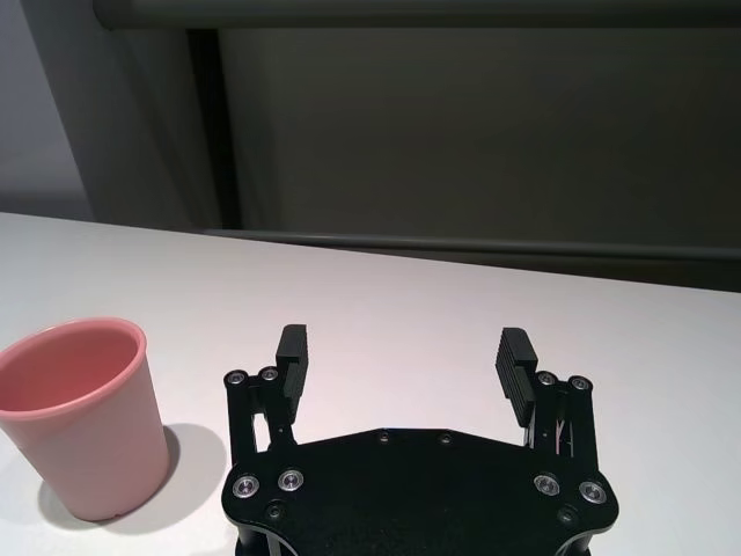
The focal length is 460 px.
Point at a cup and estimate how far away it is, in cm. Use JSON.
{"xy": [80, 411], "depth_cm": 18.8}
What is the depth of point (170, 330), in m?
0.367
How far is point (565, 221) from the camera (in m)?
0.925
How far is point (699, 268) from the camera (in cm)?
86.9
